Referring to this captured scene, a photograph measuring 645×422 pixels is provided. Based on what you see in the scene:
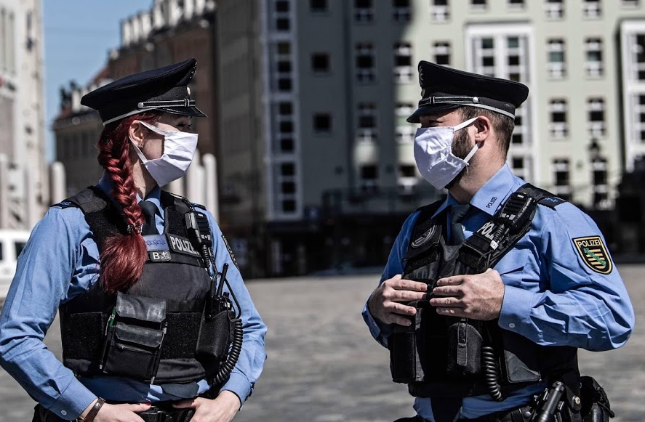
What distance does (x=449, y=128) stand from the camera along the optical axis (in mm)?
4740

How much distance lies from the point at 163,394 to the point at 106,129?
3.00 feet

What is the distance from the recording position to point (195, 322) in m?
4.53

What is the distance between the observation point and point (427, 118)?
4.83 m

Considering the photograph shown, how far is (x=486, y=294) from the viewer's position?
436cm

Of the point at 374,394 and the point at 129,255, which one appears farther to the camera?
the point at 374,394

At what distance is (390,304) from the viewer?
14.9 ft

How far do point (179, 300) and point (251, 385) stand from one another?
418 mm

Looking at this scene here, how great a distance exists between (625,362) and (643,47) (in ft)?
122

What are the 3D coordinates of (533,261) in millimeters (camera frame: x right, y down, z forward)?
(650, 155, 4530)

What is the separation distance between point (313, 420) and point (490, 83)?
7549 millimetres

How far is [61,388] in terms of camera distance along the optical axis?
430 centimetres

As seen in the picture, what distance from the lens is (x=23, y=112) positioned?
207 feet

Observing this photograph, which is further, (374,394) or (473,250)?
(374,394)

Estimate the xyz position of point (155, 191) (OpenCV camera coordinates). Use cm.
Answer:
(-54, -6, 477)

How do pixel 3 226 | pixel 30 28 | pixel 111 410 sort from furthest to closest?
pixel 30 28 > pixel 3 226 > pixel 111 410

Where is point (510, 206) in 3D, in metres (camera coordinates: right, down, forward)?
(0.58, -0.01, 4.58)

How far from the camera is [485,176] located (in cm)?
474

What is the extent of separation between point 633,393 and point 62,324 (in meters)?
9.09

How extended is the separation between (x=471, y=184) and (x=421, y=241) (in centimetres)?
25

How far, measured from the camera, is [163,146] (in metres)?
4.75

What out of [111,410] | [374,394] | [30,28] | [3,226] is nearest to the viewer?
[111,410]

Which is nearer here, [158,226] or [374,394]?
[158,226]
